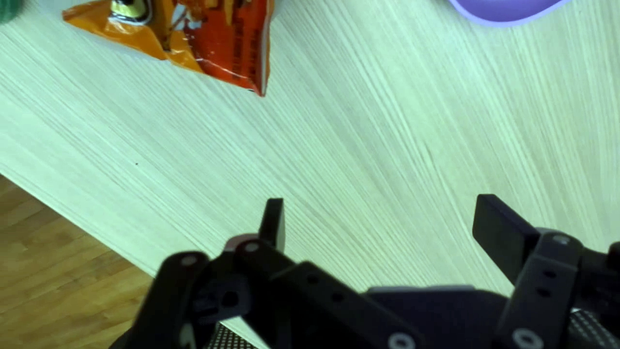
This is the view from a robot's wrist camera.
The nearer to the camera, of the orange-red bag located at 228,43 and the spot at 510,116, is the orange-red bag located at 228,43.
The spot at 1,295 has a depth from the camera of 65.1 inches.
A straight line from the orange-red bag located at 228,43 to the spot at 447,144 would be 10.4 inches long.
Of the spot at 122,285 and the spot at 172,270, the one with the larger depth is the spot at 122,285.
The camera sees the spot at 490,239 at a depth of 5.8 inches.
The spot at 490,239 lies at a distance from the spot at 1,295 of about 87.3 inches.
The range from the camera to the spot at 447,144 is 14.9 inches.
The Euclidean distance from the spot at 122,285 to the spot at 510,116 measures 69.1 inches.
